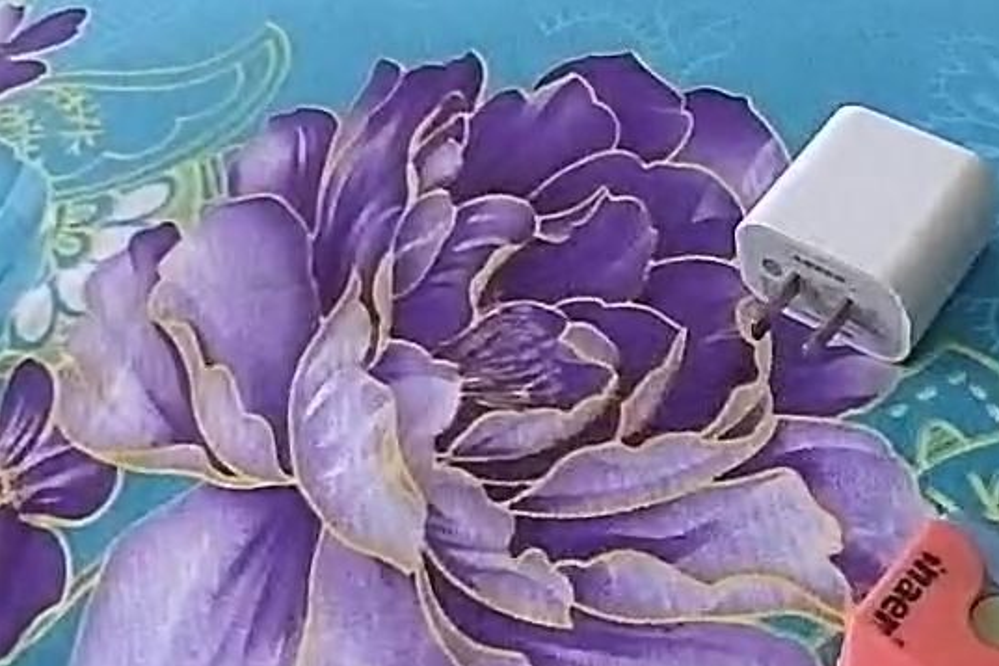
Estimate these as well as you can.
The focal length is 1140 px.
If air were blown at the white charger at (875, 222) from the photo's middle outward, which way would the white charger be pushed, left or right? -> right
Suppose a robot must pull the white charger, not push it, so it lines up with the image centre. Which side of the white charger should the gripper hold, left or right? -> left
